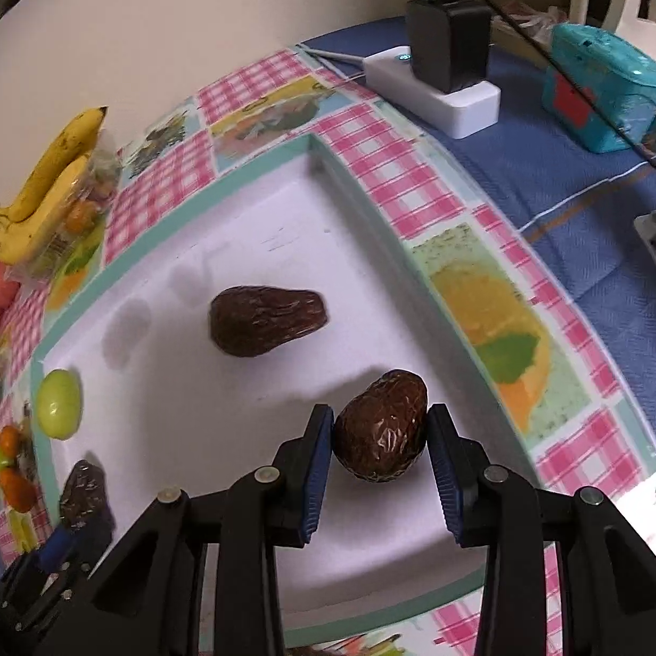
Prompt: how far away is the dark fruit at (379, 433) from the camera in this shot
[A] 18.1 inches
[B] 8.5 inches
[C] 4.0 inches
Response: C

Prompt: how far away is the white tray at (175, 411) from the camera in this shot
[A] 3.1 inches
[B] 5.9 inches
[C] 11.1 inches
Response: B

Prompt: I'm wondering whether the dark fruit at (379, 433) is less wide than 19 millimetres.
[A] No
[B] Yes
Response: A

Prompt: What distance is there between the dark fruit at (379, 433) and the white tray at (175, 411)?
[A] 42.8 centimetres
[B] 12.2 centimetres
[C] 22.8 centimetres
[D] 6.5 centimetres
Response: B

